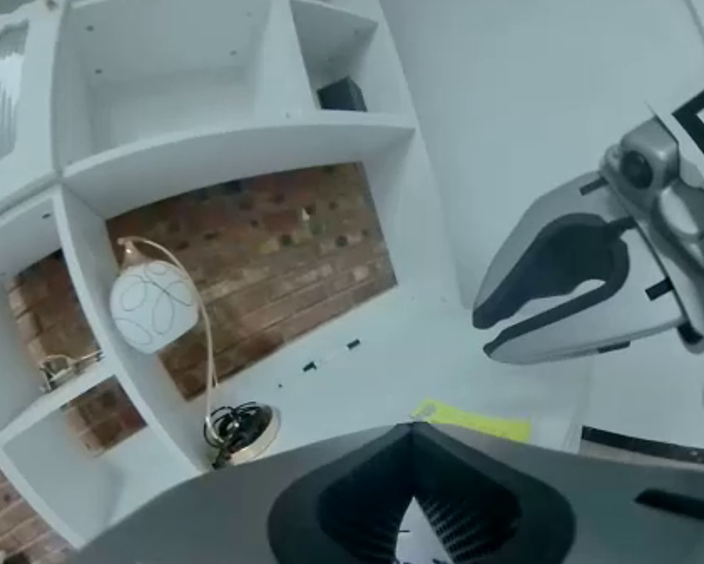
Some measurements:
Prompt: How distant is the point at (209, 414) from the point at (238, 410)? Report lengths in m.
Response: approx 0.136 meters

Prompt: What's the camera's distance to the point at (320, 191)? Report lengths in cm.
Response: I'd say 76.6 centimeters.

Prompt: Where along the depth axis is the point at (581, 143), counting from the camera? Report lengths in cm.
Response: It's 49.1 centimeters away.

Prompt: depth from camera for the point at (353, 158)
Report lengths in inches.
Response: Roughly 28.5 inches.

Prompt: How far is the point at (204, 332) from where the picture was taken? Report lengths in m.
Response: I'd say 0.602 meters.

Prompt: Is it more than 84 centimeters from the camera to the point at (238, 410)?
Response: no

